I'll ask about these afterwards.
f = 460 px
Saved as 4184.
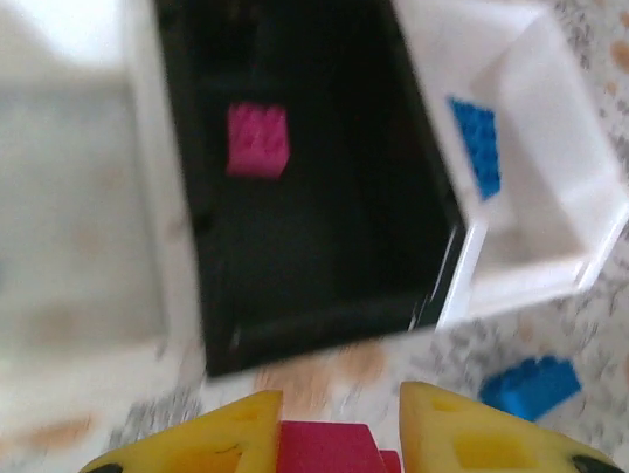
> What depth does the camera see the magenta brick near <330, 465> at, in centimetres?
7.4
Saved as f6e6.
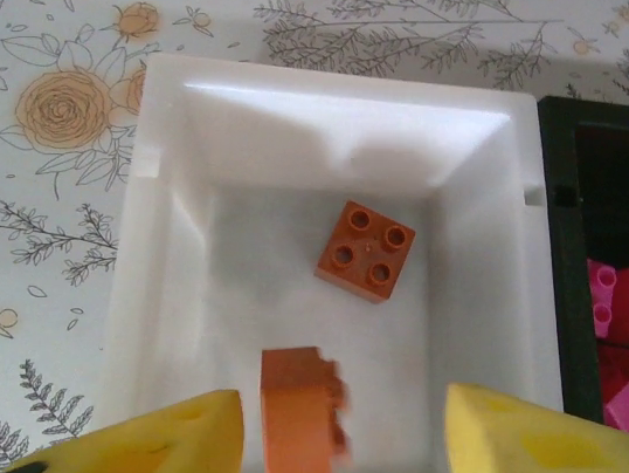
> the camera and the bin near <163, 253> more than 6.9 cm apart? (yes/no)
Yes.
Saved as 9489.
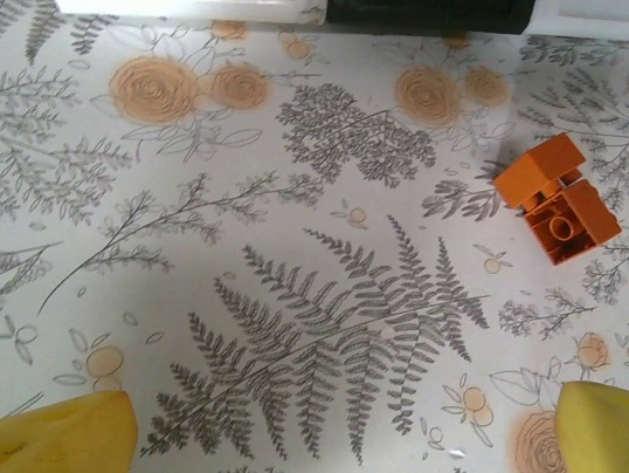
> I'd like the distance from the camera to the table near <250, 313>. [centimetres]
19.5
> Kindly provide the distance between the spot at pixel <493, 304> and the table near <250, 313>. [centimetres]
11.8
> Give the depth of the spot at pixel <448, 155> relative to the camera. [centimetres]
24.8
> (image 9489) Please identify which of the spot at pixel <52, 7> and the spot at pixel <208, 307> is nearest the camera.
spot at pixel <208, 307>
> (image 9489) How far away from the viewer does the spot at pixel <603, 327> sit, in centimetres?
22.7
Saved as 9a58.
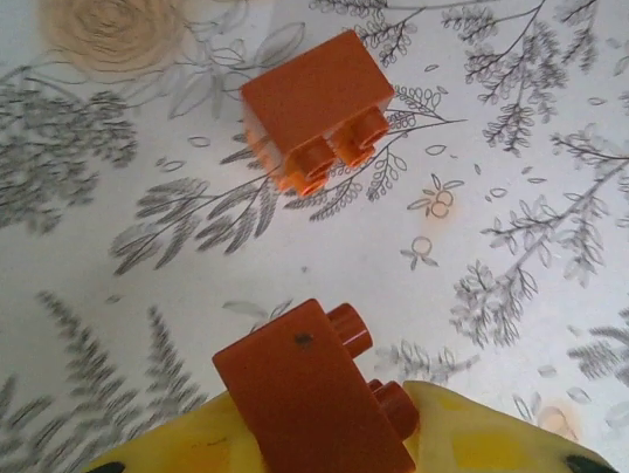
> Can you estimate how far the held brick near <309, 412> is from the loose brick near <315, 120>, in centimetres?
6.3
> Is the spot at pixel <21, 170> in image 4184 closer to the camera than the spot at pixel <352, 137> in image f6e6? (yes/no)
No.
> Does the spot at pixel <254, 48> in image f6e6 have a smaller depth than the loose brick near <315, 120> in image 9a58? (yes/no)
No.
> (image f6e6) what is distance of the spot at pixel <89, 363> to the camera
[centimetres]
18.4
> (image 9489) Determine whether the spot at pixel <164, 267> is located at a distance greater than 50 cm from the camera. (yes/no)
No.
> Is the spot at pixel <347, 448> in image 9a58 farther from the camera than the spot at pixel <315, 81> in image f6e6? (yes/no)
No.
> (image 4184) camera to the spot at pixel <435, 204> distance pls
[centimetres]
21.0
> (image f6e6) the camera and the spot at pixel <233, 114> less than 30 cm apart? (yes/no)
Yes.
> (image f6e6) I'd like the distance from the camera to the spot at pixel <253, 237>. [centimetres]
19.8
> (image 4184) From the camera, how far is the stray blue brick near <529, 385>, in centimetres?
24.4
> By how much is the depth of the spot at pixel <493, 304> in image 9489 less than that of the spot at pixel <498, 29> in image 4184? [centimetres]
6.7
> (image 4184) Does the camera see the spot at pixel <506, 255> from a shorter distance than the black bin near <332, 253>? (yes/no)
No.
